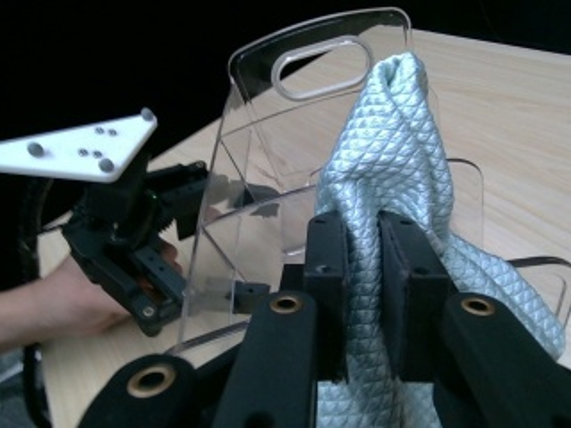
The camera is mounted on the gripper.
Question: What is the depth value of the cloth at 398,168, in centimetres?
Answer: around 9.4 cm

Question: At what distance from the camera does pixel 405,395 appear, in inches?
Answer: around 3.5 in

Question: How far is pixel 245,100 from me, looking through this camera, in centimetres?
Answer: around 29.8 cm

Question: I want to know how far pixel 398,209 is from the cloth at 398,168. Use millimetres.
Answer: around 12 mm

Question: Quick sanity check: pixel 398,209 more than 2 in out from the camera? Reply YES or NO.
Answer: YES

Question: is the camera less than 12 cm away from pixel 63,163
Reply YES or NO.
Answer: NO

